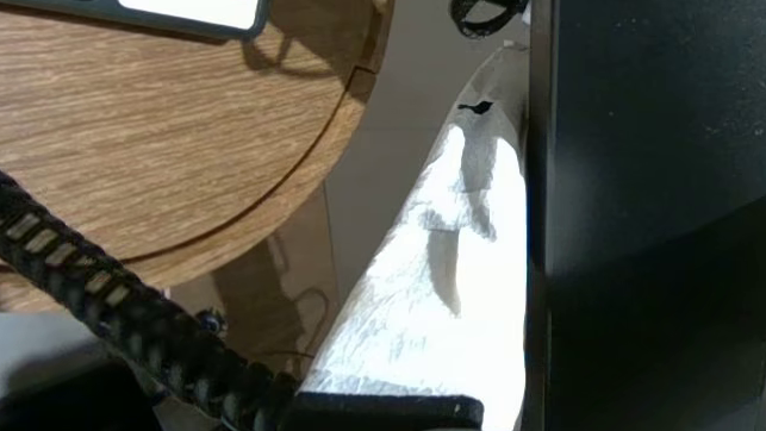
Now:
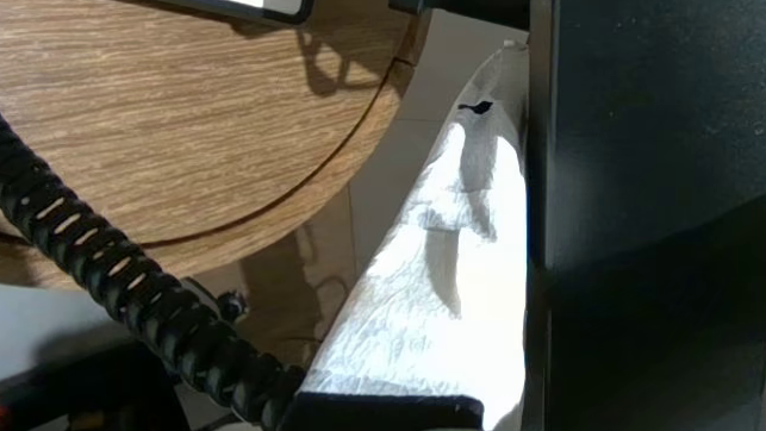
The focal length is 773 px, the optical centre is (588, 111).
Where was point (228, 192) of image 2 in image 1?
[189, 207]
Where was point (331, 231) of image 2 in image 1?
[306, 244]
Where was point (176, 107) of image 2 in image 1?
[132, 125]
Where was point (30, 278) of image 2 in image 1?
out of view
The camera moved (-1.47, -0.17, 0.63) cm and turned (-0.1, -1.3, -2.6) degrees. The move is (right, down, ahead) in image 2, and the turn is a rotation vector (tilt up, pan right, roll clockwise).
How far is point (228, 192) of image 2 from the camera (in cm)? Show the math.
Same point in image 1: (189, 207)
Lens distortion: small
Without the rotation = (189, 207) rotated by (0.1, 1.3, 2.6) degrees = (207, 187)
Disparity in x = 207 - 228 = -21 px
Pixels from centre = 207 - 588 = -381 px
Depth = (focal length * move right - pixels from centre * move ahead) / disparity = (773 * (-1.47) - (-381) * 0.63) / (-21) = (-1136.31 - (-240.03)) / (-21) = -896.28 / (-21) = 42.7 cm
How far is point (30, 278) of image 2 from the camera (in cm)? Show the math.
Same point in image 1: out of view, so can't triangulate
Depth: about 33.2 cm
